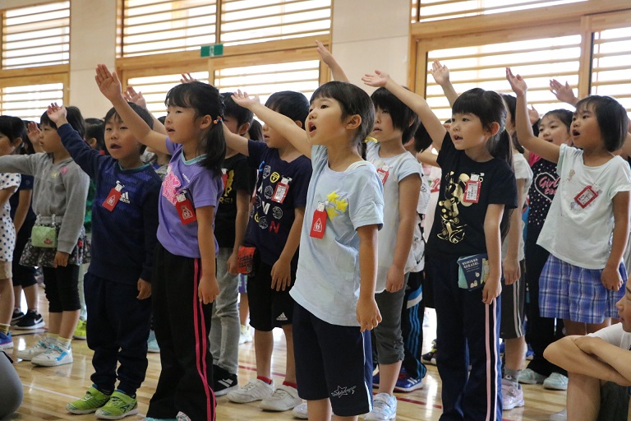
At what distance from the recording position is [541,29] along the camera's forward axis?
15.8ft

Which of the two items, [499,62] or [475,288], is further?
[499,62]

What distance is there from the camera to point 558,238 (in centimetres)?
291

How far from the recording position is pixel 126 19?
286 inches

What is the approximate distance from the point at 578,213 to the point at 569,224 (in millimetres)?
59

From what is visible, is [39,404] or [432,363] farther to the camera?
[432,363]

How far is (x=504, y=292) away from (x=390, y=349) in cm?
64

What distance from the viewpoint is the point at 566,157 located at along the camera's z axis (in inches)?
115

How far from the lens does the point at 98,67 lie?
241 centimetres

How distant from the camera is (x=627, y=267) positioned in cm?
326

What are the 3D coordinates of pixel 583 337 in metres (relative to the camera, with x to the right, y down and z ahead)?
(0.76, 0.36, 1.91)

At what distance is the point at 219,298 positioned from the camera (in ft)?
9.78

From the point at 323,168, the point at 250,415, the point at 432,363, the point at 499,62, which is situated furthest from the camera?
the point at 499,62

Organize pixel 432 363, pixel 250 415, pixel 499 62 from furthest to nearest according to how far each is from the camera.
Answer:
pixel 499 62 > pixel 432 363 > pixel 250 415

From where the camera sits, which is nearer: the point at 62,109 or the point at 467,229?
the point at 467,229

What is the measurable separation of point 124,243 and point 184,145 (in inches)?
18.7

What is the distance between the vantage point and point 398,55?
17.5ft

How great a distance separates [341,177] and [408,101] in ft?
1.99

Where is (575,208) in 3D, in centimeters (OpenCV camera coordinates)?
(111, -1, 287)

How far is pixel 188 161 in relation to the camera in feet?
7.72

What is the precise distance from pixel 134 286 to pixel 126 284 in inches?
1.1

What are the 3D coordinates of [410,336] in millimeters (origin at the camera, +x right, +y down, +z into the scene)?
(446, 592, 3143)

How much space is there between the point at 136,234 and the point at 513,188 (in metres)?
1.40
